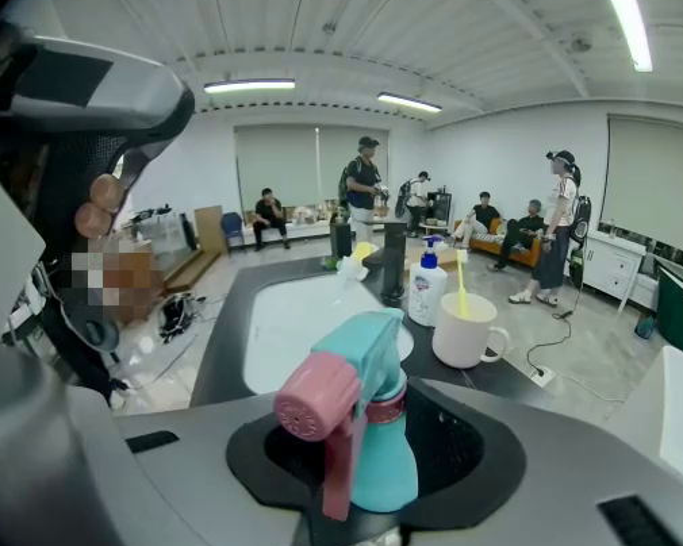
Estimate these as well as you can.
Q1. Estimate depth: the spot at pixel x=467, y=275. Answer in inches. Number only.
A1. 89.6

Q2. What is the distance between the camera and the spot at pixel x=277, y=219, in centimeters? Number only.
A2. 390.6

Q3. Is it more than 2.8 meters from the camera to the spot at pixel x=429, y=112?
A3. yes

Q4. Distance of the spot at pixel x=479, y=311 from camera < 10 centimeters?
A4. no

